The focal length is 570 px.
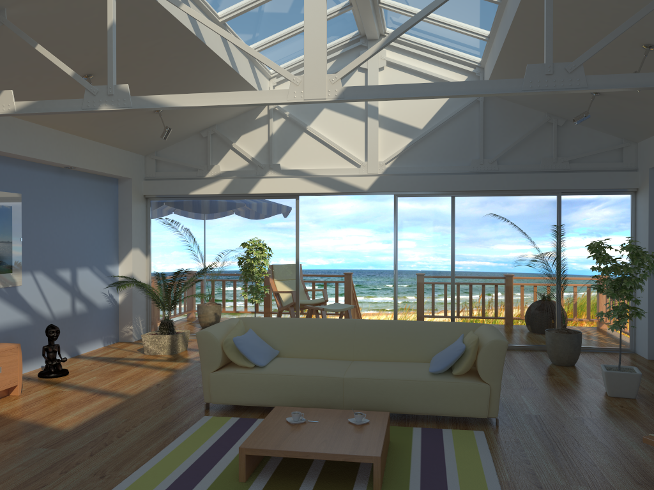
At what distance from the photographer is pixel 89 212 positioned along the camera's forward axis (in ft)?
22.9

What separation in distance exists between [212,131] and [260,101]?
440 cm

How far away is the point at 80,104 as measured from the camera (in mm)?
3767

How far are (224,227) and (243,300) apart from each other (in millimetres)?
1036

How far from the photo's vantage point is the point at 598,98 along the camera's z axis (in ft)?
19.3

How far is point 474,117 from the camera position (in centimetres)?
721

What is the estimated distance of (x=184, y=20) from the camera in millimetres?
4928

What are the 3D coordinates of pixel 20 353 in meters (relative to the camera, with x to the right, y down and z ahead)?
(-2.72, 0.96, 5.02)

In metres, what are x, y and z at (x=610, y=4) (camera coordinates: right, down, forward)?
(1.99, -1.69, 3.97)

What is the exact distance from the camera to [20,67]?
4.62 meters

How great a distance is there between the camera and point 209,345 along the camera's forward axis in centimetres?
454

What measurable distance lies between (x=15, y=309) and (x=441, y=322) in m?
4.21

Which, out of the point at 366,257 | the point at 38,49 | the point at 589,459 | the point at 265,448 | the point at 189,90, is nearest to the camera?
the point at 265,448

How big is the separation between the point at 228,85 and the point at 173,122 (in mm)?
976

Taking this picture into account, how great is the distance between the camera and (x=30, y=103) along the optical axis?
383cm

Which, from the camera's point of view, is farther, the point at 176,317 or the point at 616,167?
the point at 176,317

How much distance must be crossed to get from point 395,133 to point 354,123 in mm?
566

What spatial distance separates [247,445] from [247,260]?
376cm

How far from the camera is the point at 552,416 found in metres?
4.41

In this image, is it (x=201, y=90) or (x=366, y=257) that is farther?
(x=366, y=257)

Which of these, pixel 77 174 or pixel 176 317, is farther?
pixel 176 317

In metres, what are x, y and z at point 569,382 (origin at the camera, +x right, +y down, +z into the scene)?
(2.34, 1.33, 5.47)

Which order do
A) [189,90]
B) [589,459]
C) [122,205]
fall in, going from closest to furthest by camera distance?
[589,459]
[189,90]
[122,205]
